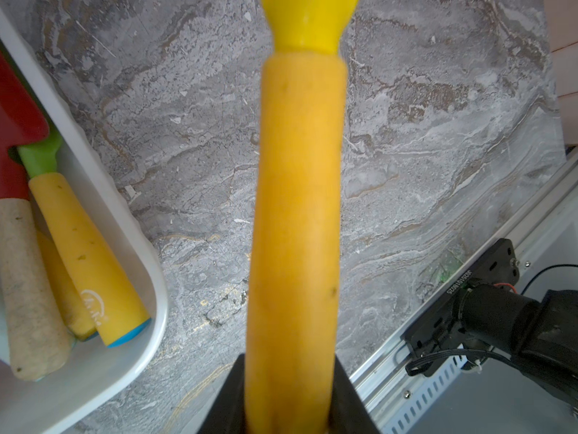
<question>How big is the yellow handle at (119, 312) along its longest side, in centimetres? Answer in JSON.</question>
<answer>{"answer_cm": 9.9}</answer>
